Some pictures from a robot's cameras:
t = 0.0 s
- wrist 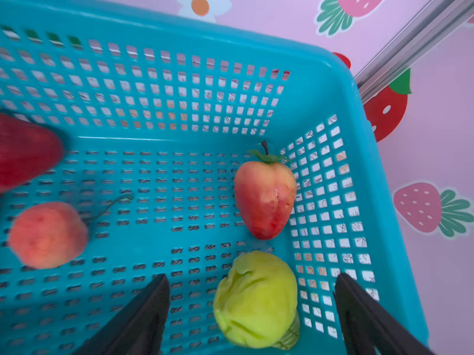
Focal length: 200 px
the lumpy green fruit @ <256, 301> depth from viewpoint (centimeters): 15
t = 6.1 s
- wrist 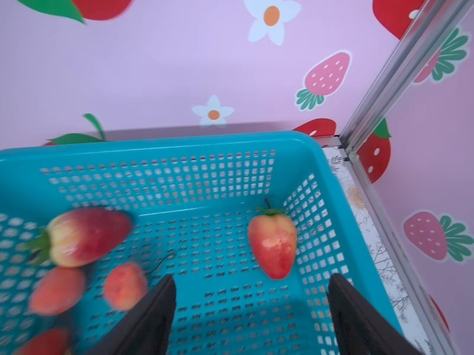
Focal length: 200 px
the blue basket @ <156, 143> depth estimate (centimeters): 22
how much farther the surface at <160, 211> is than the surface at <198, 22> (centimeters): 7
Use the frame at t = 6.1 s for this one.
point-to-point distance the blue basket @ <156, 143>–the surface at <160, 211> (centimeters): 11
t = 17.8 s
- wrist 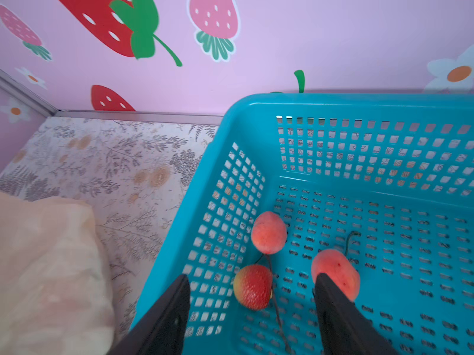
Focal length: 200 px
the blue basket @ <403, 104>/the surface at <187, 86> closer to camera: blue basket @ <403, 104>
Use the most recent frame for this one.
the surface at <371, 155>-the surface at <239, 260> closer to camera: surface at <371, 155>
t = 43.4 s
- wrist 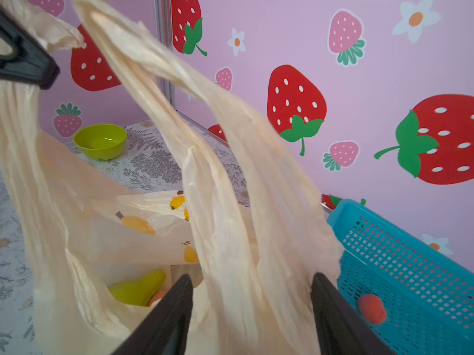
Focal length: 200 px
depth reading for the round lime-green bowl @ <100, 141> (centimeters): 58
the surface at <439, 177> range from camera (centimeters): 38
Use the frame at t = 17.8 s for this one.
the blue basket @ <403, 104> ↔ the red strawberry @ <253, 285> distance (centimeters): 20
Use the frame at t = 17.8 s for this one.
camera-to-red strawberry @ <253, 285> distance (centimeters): 19
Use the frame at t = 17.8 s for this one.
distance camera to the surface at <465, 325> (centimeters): 15
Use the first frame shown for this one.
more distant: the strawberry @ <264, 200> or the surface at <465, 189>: surface at <465, 189>
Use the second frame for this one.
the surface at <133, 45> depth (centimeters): 23
